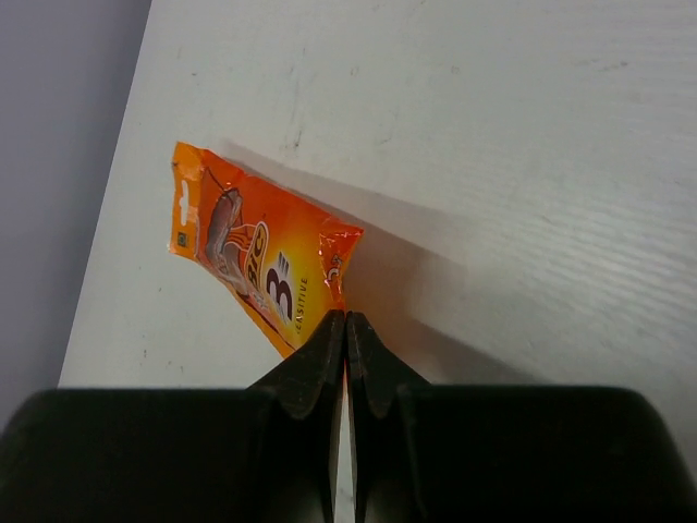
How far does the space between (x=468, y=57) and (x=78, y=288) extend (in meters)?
0.510

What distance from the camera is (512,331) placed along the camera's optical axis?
13.3cm

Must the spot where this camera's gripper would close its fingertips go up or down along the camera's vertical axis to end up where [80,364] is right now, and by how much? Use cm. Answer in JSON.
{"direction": "down", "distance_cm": 8.6}

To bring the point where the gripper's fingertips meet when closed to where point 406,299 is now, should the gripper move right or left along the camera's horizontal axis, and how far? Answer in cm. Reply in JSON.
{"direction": "right", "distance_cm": 2.6}

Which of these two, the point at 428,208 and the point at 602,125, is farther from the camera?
the point at 428,208

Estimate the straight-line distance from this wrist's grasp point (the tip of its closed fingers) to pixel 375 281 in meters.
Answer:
0.030

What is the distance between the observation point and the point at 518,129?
138 millimetres

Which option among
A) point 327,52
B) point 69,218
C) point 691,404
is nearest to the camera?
point 691,404

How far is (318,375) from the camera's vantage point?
89mm

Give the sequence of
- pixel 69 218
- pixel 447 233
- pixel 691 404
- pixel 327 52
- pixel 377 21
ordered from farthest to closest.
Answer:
1. pixel 69 218
2. pixel 327 52
3. pixel 377 21
4. pixel 447 233
5. pixel 691 404

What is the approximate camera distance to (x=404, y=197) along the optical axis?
0.550ft

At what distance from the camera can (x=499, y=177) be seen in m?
0.141

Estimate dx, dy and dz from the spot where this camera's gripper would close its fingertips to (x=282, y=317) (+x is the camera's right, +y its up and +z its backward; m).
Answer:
(-0.023, -0.005, -0.026)

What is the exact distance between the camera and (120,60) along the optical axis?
446 millimetres

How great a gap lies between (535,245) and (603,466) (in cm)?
11.1

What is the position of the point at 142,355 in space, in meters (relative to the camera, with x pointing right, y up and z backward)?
(-0.155, -0.072, -0.323)

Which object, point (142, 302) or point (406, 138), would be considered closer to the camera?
point (406, 138)

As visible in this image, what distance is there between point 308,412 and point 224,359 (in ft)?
0.637

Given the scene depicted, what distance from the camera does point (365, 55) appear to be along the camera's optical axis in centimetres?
19.1

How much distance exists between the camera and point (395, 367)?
3.61 inches

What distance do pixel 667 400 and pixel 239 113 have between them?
24.6 cm

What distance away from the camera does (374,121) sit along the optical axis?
183 millimetres

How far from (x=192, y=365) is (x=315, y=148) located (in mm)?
157

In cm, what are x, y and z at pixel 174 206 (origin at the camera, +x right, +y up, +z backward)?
(-10.9, 3.4, -27.2)

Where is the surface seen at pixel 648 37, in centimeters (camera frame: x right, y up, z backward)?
(8.2, 6.1, -11.5)

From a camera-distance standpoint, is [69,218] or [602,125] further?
[69,218]
